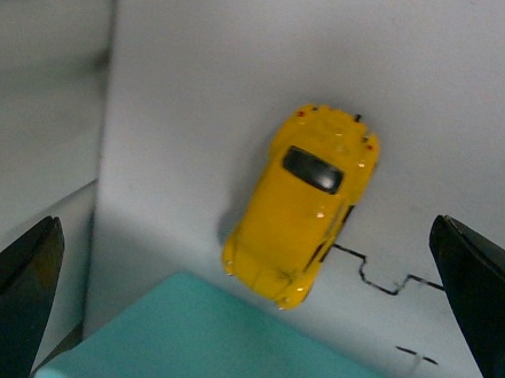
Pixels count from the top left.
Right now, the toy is 10 centimeters from the gripper tips.
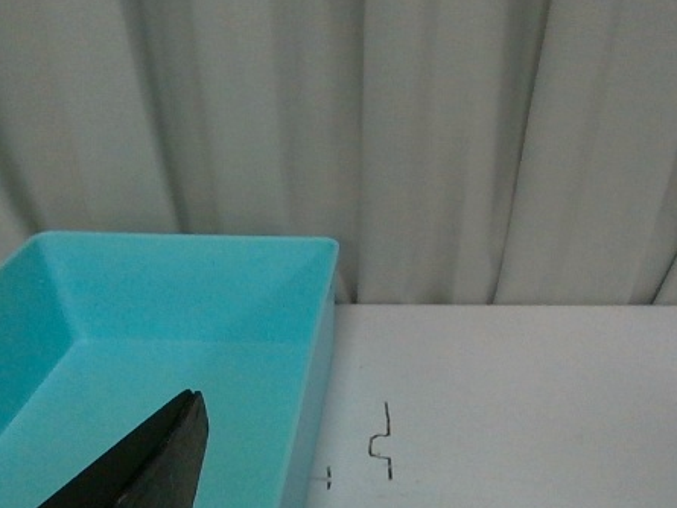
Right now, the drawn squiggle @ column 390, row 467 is 33 centimeters from the gripper tips.
